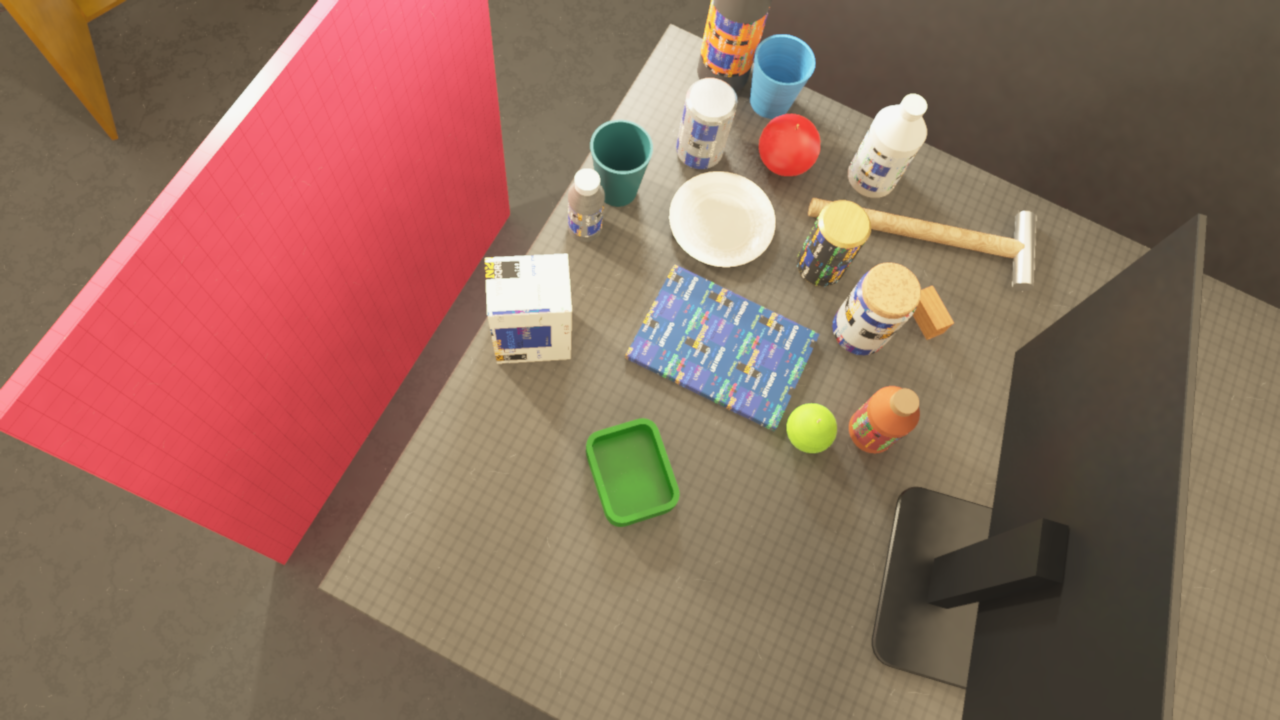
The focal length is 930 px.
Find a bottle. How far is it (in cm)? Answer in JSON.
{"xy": [885, 419], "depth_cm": 108.3}
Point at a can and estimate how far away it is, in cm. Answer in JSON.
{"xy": [833, 243], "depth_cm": 113.3}
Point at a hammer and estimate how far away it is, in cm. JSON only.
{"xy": [963, 238], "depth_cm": 126.0}
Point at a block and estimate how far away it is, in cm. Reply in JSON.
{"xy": [931, 314], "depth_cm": 120.3}
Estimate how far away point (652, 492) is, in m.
1.128
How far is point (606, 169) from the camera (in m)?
1.159
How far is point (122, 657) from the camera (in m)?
1.840
